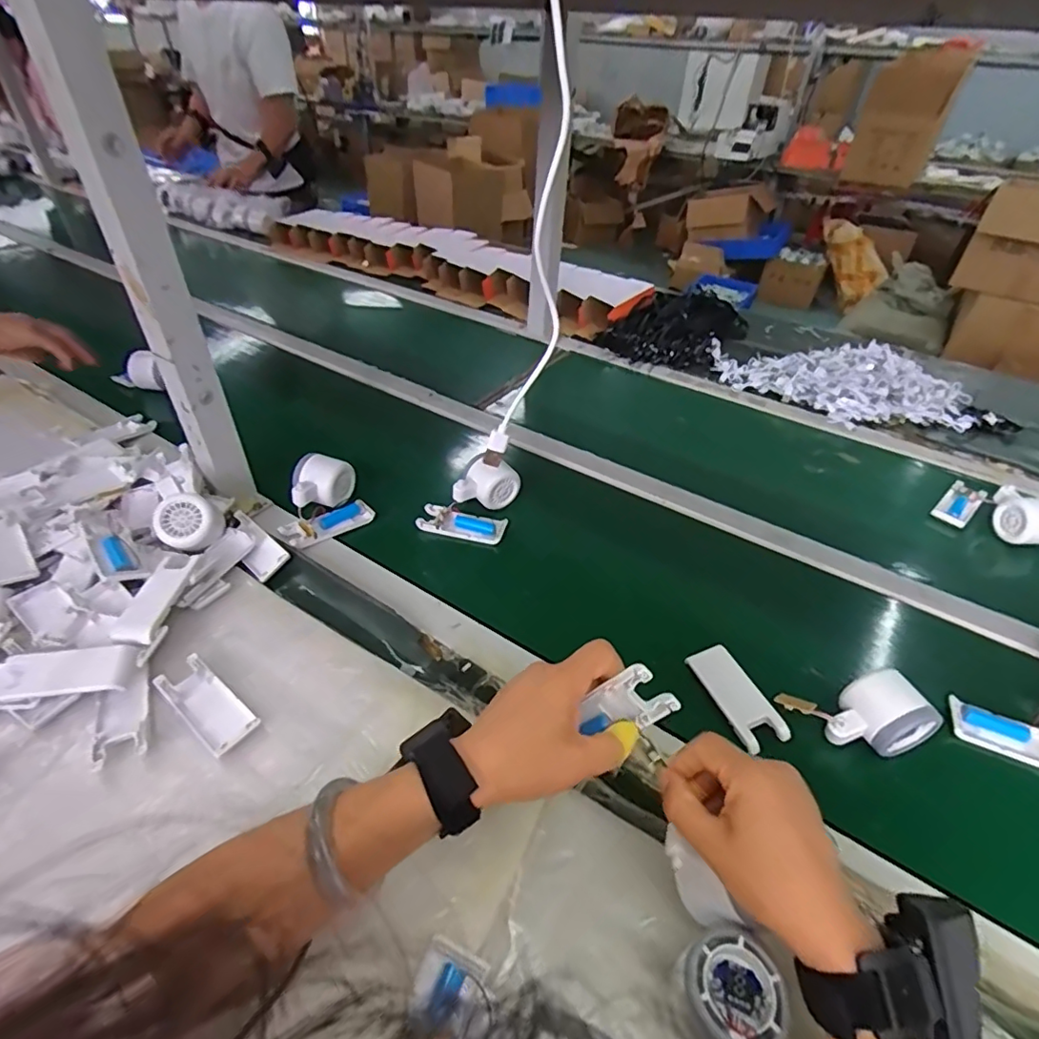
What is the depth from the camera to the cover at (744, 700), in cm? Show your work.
Opposite edges: (714, 645), (782, 742)
True size parallel to the image plane ≈ 10.6 cm
Size in pixels = √((782 − 714)² + (742 − 645)²) = 118 px
Focal length ≈ 550 px
Depth = focal length × true size / size in pixels = 550 × 10.6 / 118 = 49.4 cm
